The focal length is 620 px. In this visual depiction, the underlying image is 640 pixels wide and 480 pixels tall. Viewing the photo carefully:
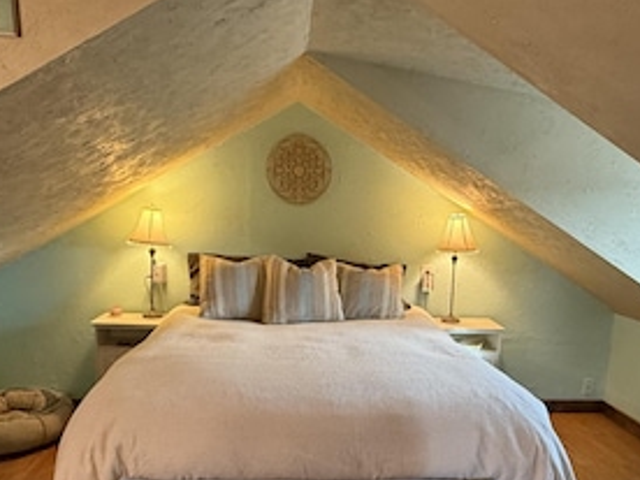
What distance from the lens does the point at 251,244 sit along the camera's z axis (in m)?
3.91

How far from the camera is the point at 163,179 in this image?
12.7 feet

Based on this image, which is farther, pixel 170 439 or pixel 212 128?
pixel 212 128

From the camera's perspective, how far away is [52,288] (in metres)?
3.77

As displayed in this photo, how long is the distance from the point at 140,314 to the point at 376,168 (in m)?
1.72

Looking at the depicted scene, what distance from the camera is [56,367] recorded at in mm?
3770

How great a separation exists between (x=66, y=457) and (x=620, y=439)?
3.04 metres

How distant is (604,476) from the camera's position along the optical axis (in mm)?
2874

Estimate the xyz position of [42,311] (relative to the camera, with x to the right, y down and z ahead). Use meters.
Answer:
(-1.68, 0.46, 3.76)

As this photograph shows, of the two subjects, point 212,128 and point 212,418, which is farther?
point 212,128

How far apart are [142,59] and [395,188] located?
242cm

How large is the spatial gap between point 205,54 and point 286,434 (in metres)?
1.20

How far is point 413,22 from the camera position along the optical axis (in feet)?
7.09

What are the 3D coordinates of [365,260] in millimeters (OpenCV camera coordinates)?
(295, 157, 3945)

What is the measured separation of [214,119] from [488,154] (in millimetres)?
1286

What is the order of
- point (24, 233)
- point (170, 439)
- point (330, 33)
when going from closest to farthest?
point (170, 439) < point (330, 33) < point (24, 233)

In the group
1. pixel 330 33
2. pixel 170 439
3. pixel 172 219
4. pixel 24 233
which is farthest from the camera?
pixel 172 219

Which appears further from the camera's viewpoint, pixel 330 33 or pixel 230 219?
pixel 230 219

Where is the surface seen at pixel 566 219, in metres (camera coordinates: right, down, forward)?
(1.11, -0.08, 2.77)

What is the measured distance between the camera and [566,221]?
277 centimetres

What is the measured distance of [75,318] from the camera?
379 centimetres

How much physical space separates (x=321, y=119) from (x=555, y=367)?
2187 mm

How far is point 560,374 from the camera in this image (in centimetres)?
392
